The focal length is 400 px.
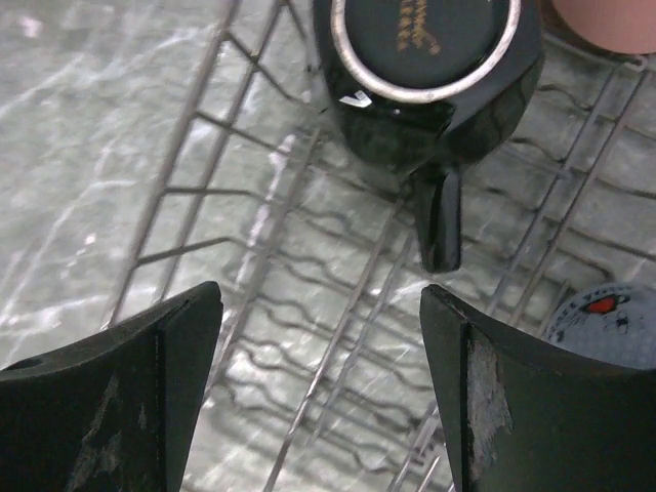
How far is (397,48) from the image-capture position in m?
0.104

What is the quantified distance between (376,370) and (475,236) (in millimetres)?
97

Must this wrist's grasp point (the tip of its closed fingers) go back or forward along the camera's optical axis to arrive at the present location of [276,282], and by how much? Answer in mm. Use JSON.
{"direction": "forward", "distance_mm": 93}

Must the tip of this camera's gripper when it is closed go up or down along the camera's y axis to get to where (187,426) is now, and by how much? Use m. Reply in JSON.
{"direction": "down", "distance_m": 0.034}

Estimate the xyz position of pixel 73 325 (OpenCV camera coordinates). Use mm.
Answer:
(-173, 54, 263)

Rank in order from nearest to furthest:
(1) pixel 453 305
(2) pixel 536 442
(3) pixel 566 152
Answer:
1. (2) pixel 536 442
2. (1) pixel 453 305
3. (3) pixel 566 152

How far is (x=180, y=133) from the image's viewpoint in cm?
24.1

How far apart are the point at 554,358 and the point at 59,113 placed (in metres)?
0.294

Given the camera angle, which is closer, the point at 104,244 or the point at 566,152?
the point at 566,152

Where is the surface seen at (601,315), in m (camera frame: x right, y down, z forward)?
(0.123, 0.033, 0.185)

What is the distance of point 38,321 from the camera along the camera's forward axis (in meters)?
0.266

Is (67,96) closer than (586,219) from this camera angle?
No

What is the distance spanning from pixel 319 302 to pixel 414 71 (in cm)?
16.2

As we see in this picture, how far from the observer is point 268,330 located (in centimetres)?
24.6

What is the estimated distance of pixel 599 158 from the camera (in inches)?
8.34

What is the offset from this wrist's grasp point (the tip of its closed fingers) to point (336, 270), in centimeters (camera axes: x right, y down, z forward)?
(0.4, -0.1, 8.8)

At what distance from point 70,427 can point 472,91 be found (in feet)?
0.361

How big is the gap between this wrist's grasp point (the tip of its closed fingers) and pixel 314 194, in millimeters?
97

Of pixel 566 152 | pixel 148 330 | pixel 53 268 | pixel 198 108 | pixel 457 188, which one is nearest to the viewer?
pixel 148 330

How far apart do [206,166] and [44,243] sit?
0.123m

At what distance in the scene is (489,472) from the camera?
8.8 centimetres

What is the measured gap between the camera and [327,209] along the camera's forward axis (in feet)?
0.770

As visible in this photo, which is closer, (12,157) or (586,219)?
(586,219)

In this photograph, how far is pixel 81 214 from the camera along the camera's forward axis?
25.5 centimetres

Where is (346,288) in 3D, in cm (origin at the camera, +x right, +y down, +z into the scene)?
(0.7, 2.7, 23.8)

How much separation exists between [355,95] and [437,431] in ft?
0.678

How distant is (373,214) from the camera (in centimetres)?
23.1
